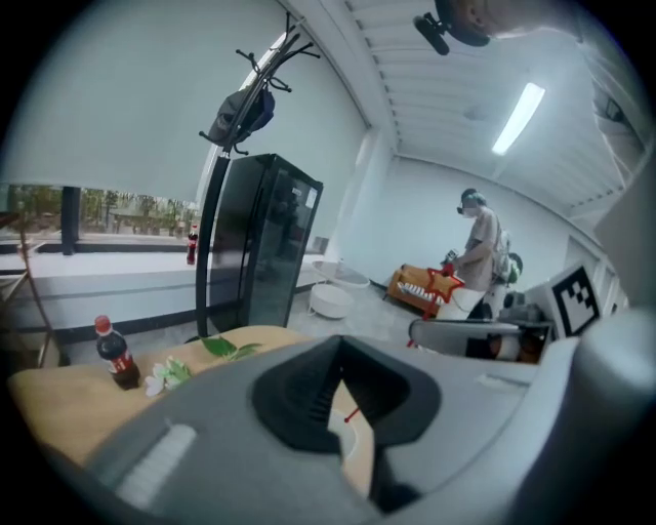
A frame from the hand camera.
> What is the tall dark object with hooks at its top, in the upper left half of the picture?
It is a coat rack.
> Estimate how far from the lens the spot at (383, 242) is. Give it in m. Round it.
2.7 metres.
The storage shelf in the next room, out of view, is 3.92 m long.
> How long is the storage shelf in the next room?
3.92 m
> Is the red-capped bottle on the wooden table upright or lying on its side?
The bottle is upright.
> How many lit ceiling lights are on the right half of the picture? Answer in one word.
One
